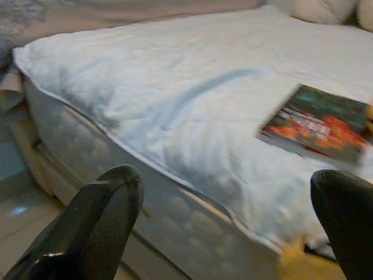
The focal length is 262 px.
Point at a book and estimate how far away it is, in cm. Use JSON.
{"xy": [315, 122], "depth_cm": 40.7}
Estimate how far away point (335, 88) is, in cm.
52.3
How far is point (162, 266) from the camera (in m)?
0.605
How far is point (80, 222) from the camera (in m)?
0.062
